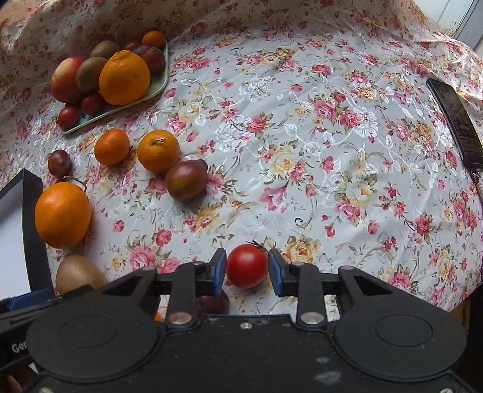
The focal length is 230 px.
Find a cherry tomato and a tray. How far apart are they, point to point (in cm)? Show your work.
Cherry tomato: at (247, 264), depth ≈ 16.0 cm
Tray: at (158, 82), depth ≈ 24.8 cm
Difference across the image ≈ 22.9 cm
Depth difference = 24.8 − 16.0 = 8.8 cm
Straight-line distance = √(difference across the image² + depth difference²) = √(22.9² + 8.8²) = 24.5 cm
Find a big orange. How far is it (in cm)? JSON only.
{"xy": [158, 150], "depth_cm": 18.6}
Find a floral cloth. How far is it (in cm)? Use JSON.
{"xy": [311, 113], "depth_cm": 22.8}
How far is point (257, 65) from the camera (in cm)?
25.4
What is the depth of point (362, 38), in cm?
28.1
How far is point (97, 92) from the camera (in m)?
0.226
